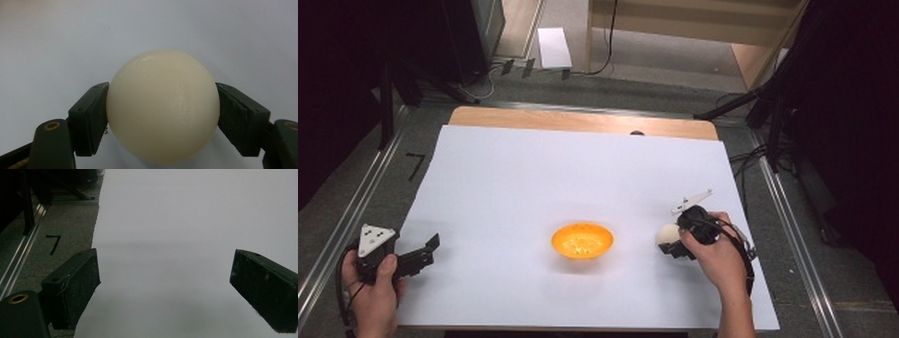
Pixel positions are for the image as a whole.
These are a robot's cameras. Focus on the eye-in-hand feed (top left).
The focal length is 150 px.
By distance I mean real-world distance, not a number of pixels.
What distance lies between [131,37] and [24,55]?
9.4cm

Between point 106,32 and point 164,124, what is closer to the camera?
point 164,124

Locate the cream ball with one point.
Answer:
[162,105]

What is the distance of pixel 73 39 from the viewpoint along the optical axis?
0.127 metres

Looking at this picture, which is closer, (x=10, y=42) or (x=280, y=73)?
(x=280, y=73)

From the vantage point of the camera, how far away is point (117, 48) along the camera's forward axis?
4.83 inches

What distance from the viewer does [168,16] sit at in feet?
0.400

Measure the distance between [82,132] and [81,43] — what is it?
3.38 inches

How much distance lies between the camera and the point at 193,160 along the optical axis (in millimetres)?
109

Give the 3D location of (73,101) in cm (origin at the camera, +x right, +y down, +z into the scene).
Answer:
(-6.0, 1.3, 12.1)

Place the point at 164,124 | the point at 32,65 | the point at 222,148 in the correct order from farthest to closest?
the point at 32,65
the point at 222,148
the point at 164,124

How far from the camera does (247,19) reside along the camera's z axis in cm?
11.6

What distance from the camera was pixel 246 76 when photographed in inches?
4.39

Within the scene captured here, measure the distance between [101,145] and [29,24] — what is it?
0.121 m

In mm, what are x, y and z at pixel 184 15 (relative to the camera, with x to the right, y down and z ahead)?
(28, -55, 121)

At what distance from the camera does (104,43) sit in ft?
0.408

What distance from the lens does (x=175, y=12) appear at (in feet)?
0.399

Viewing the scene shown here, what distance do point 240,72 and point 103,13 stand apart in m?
0.118
